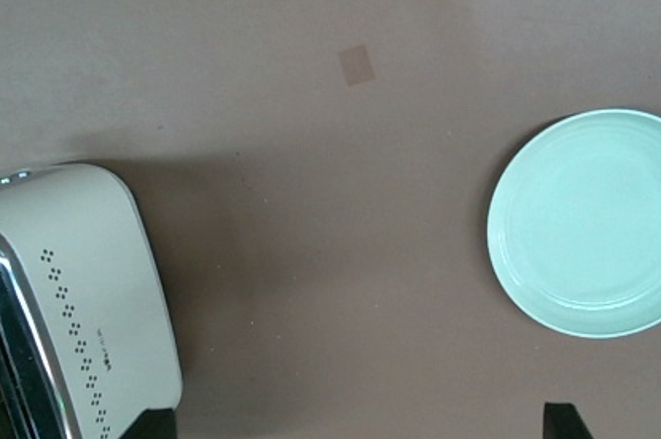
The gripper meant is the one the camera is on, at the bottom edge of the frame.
How far in the gripper's pointing direction does the cream toaster at (80, 307) lie beyond the fingertips in cm? Use a full sentence. The approach depth from the fingertips to the cream toaster at (80, 307) is about 25.2 cm.
Determine whether the cream toaster at (80, 307) is positioned to the right of the gripper in the frame. Yes or no? no
